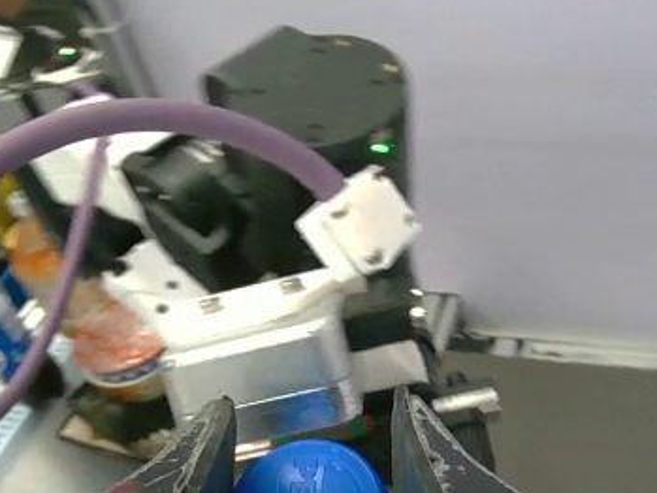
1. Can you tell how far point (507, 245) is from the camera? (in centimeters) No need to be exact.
77 centimeters, roughly.
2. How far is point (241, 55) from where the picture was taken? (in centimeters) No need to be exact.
About 24 centimeters from the camera.
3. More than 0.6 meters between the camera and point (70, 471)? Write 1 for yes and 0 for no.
1
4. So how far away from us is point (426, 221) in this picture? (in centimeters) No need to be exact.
Its depth is about 78 centimeters.
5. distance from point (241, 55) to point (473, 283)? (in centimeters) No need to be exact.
About 62 centimeters apart.
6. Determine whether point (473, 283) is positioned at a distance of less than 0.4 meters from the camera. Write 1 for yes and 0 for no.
0
